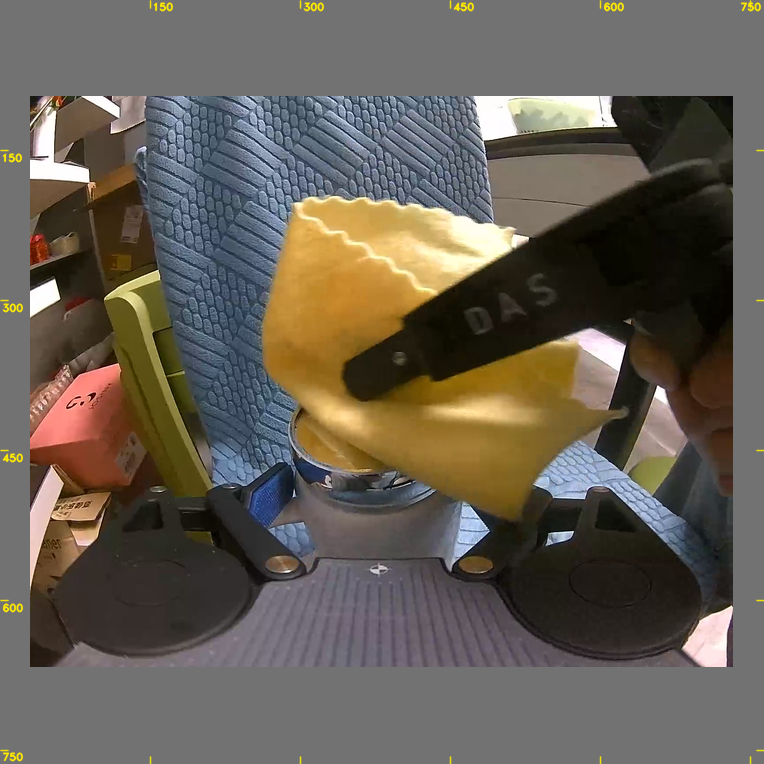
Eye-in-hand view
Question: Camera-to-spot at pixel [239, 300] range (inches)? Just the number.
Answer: 10.8

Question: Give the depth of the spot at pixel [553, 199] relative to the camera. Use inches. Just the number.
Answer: 16.7

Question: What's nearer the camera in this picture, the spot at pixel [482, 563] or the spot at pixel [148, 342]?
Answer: spot at pixel [482, 563]

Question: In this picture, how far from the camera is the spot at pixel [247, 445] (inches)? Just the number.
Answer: 12.3

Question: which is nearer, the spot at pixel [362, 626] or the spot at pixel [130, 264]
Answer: spot at pixel [362, 626]

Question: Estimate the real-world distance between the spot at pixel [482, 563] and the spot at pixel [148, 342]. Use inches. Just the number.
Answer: 17.9

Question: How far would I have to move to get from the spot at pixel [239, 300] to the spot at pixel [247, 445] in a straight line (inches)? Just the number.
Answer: 5.6

